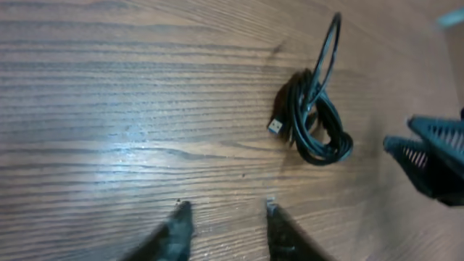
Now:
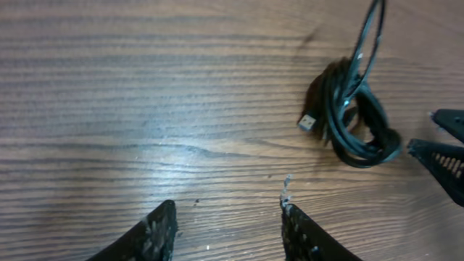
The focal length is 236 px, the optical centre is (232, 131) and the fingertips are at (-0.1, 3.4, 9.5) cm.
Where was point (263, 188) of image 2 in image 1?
[237, 186]
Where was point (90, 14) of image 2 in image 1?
[72, 20]
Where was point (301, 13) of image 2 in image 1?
[270, 27]
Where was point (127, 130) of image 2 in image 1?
[110, 134]
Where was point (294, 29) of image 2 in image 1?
[264, 41]
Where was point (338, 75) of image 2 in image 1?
[302, 84]
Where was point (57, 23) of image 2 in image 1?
[37, 27]
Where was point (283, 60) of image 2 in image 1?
[254, 69]
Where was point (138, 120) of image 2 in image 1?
[121, 125]
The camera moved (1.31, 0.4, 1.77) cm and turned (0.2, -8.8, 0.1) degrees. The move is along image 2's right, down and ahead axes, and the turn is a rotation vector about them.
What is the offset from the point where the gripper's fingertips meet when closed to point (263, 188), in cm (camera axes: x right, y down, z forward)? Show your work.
In image 1: (237, 186)
Lens distortion: small
Without the rotation = (237, 186) rotated by (-0.2, 8.8, -0.1) degrees = (274, 188)
Parallax in x = 274 - 263 = 11 px
Pixels from centre = 274 - 232 = 42 px
Depth = (focal length * move right - pixels from centre * move ahead) / parallax = (236 * 1.31 - 42 * 1.77) / 11 = (309.16 - 74.34) / 11 = 234.82 / 11 = 21.3 cm
Right of the camera = (x - centre x) * depth / focal length = (263 - 232) * 21.3 / 236 = 2.8 cm
Down from the camera = (y - centre y) * depth / focal length = (188 - 131) * 21.3 / 236 = 5.1 cm
From the fingertips = (right, down, depth) - fingertips = (2.8, 5.1, 21.3) - (-0.1, 3.4, 9.5) = (2.9, 1.7, 11.8) cm
Between the fingers? no
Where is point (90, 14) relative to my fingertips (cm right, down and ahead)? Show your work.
In image 1: (72, 20)
Lens distortion: small
Without the rotation = (72, 20) rotated by (-0.2, 8.8, -0.1) degrees = (120, 31)
Parallax in x = 120 - 90 = 30 px
Pixels from centre = 120 - 232 = -112 px
Depth = (focal length * move right - pixels from centre * move ahead) / parallax = (236 * 1.31 - (-112) * 1.77) / 30 = (309.16 - (-198.24)) / 30 = 507.4 / 30 = 16.9 cm
Right of the camera = (x - centre x) * depth / focal length = (90 - 232) * 16.9 / 236 = -10.2 cm
Down from the camera = (y - centre y) * depth / focal length = (14 - 131) * 16.9 / 236 = -8.4 cm
From the fingertips = (right, down, depth) - fingertips = (-10.2, -8.4, 16.9) - (-0.1, 3.4, 9.5) = (-10.1, -11.8, 7.4) cm
Between the fingers? no
